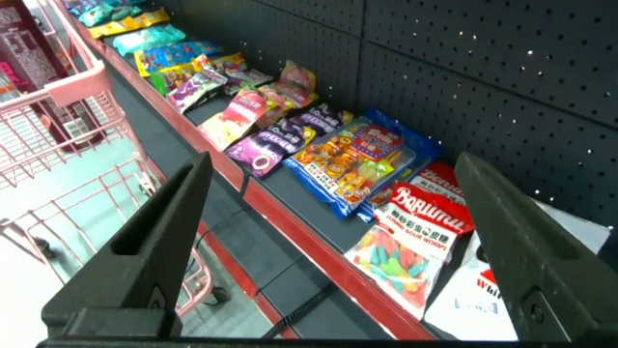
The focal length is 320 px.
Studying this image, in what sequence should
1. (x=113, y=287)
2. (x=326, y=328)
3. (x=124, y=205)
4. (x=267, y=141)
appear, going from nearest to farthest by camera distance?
(x=113, y=287) → (x=267, y=141) → (x=326, y=328) → (x=124, y=205)

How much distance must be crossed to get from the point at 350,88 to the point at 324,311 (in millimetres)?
544

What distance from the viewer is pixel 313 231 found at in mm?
497

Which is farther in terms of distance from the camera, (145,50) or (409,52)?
(145,50)

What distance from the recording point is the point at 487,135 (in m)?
0.515

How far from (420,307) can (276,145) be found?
36.9 centimetres

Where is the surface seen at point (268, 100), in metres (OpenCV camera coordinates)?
(-0.087, -0.161, 0.696)

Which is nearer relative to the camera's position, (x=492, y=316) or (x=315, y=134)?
(x=492, y=316)

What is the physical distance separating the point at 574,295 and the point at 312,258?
1.451 ft

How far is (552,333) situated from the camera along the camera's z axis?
0.074 meters

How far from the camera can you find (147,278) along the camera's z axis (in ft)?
0.247

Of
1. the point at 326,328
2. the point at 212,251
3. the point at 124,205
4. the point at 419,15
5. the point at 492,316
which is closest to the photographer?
the point at 492,316

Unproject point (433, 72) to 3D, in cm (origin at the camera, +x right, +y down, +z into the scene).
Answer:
(20.9, -17.0, 53.4)

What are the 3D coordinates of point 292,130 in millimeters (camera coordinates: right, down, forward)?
(-34, -90, 656)

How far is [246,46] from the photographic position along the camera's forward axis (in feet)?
3.021

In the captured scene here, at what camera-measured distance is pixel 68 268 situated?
3.342 ft

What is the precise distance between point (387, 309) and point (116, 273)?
41.2cm

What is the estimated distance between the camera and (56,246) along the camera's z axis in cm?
107.1

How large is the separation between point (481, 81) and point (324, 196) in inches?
11.59

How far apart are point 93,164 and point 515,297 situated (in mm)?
1612

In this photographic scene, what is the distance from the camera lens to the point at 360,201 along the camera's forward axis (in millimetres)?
491

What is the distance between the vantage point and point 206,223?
1005 mm

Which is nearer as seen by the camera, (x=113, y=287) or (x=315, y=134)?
(x=113, y=287)
